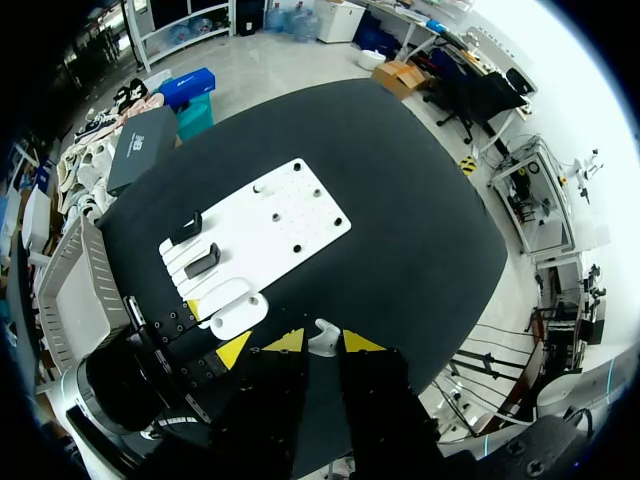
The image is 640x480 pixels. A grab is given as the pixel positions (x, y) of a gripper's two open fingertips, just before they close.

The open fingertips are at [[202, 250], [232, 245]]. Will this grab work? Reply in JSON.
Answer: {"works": true}

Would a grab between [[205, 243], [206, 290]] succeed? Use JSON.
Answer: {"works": true}

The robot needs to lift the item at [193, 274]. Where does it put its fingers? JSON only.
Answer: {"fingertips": [[200, 252], [213, 276]]}

